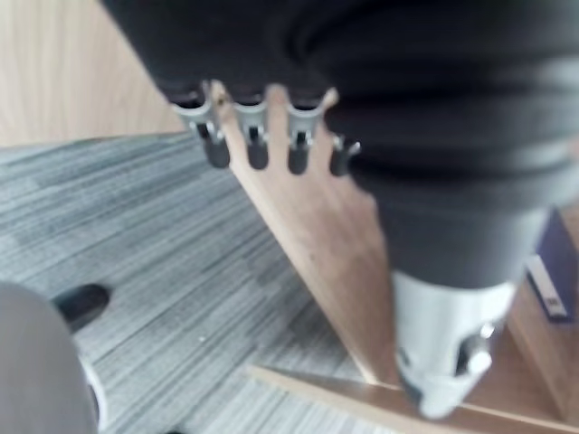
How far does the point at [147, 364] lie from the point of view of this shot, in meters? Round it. 0.52
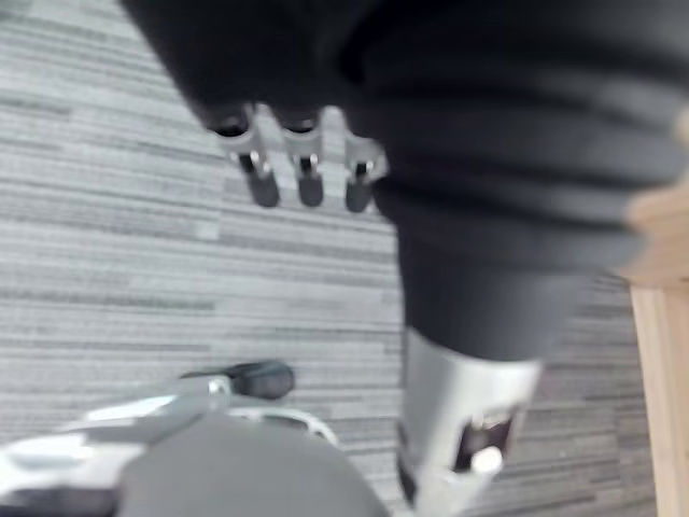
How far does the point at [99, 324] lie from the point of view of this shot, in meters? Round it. 0.53
